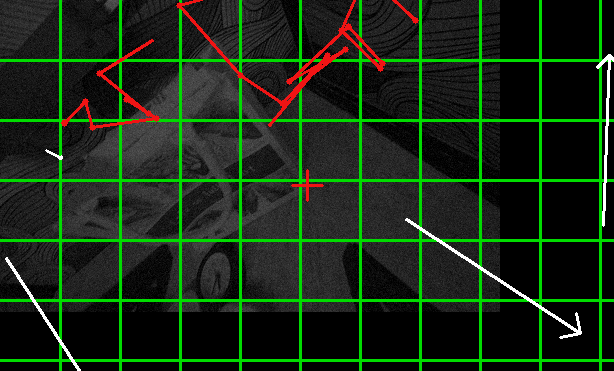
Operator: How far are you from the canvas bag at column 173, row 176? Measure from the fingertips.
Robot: 0.185 m
